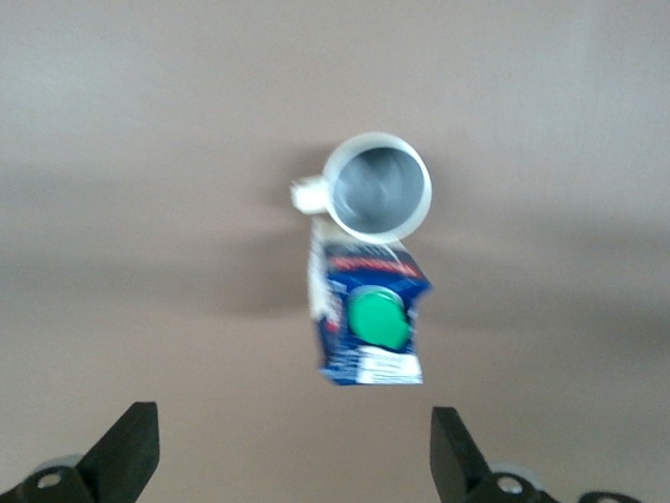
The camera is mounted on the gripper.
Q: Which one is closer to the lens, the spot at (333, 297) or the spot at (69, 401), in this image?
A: spot at (333, 297)
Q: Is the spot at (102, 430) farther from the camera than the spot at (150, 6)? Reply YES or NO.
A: YES
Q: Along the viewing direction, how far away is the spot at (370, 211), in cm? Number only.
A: 46.3
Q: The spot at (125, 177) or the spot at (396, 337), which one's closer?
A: spot at (396, 337)
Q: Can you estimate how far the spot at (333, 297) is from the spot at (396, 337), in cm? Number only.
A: 4.7
